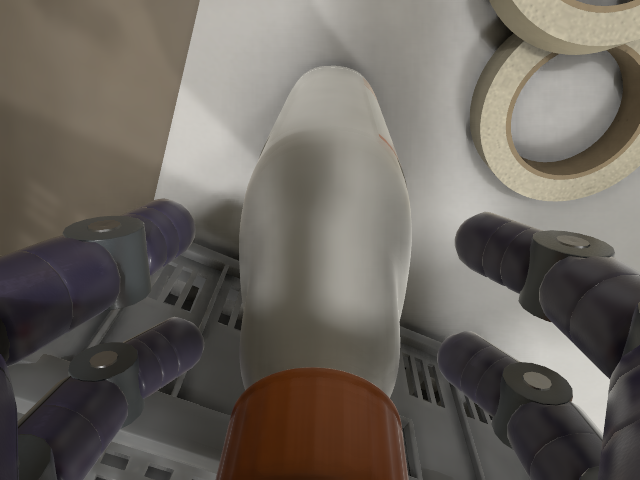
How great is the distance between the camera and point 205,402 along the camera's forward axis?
0.762ft

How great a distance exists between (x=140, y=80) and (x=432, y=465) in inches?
11.83

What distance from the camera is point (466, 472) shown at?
27.2cm

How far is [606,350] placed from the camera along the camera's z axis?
0.289ft

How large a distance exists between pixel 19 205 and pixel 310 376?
0.336 metres

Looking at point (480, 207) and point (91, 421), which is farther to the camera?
point (480, 207)

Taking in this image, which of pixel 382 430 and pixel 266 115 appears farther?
pixel 266 115

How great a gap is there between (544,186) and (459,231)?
179 mm

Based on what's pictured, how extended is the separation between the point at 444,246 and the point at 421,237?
0.020 m

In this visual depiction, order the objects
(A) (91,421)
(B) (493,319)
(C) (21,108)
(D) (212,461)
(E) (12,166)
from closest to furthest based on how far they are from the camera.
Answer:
(A) (91,421), (D) (212,461), (C) (21,108), (E) (12,166), (B) (493,319)

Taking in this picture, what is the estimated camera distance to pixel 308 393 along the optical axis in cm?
8.8

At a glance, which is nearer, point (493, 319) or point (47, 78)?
point (47, 78)

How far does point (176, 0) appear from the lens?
0.266 meters

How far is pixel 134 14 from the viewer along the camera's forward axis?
0.886ft

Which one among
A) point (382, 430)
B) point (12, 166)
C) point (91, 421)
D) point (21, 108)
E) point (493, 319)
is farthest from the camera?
point (493, 319)

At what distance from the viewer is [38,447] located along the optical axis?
0.103m

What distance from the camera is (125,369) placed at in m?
0.131

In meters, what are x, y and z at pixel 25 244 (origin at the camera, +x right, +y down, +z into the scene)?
(-0.233, 0.004, 0.352)

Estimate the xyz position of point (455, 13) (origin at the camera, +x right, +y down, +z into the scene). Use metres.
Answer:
(0.080, -0.133, 0.263)

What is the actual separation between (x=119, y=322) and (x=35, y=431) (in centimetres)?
14.9

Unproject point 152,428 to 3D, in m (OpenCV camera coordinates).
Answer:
(-0.076, 0.085, 0.201)

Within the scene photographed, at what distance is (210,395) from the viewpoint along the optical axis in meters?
0.237
